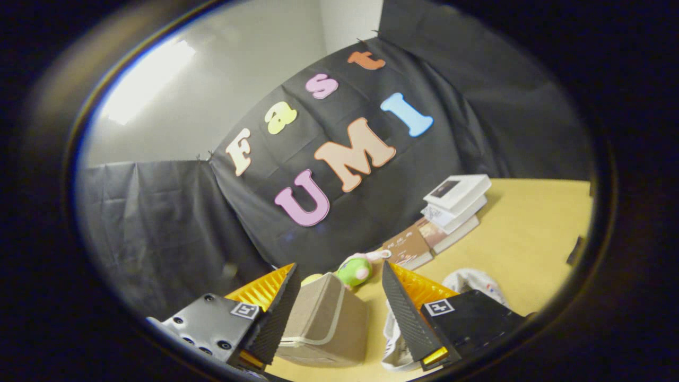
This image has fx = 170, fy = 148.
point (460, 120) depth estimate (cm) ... 73
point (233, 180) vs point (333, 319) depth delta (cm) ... 87
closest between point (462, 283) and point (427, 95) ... point (462, 283)
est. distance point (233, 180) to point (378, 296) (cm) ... 126
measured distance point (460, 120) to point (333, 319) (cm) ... 114
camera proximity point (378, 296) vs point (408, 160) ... point (378, 296)
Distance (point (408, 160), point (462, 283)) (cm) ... 76
